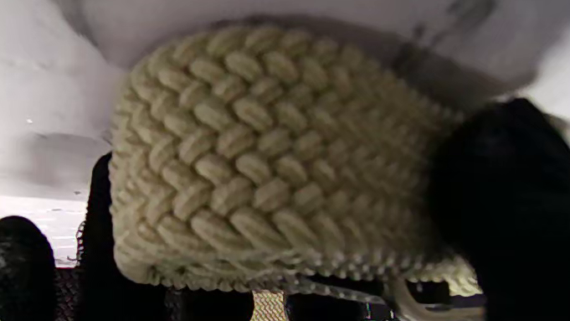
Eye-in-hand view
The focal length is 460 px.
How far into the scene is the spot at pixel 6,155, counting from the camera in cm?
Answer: Roughly 9.5cm from the viewpoint.
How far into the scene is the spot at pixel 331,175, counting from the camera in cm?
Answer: Roughly 6.9cm from the viewpoint.
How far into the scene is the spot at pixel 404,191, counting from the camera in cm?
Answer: Roughly 8.0cm from the viewpoint.
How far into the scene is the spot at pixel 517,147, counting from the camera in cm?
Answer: Roughly 7.7cm from the viewpoint.
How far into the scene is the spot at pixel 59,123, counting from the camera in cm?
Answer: Roughly 8.7cm from the viewpoint.
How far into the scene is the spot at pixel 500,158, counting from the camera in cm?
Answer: Roughly 7.6cm from the viewpoint.
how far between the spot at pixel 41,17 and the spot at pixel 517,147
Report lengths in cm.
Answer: Around 7.2cm, point to point.
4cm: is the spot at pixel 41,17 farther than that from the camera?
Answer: yep
